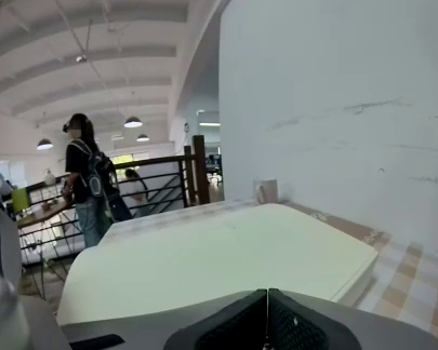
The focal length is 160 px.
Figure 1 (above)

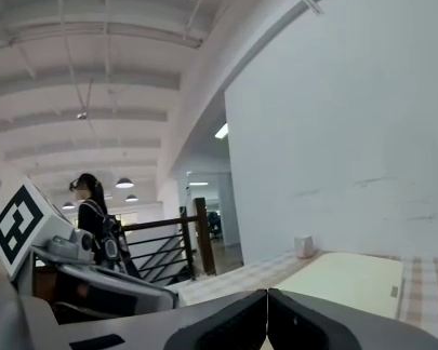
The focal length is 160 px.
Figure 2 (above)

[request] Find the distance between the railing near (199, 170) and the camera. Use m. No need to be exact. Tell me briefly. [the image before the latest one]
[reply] It's 2.1 m away.
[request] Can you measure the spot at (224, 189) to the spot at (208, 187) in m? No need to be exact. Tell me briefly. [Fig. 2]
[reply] I get 0.5 m.
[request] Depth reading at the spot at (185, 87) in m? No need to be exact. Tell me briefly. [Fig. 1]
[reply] The depth is 2.6 m.
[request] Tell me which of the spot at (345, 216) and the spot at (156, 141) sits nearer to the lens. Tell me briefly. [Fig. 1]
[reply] the spot at (345, 216)
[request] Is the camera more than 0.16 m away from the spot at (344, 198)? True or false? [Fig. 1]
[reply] true
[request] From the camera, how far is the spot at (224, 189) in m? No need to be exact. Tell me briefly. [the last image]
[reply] 4.5 m, roughly.
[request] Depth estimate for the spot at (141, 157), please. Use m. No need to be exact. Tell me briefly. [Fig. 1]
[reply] Close to 5.4 m.
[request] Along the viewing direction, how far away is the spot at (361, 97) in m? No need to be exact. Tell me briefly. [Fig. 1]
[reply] 0.3 m or so.
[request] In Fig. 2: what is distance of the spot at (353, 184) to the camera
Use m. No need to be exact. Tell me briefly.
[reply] The depth is 0.4 m.
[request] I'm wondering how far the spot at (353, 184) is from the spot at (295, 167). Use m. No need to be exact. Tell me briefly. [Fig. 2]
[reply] Close to 0.3 m.
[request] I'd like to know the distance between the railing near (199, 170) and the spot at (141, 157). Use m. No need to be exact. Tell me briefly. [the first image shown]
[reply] It comes to 4.1 m.
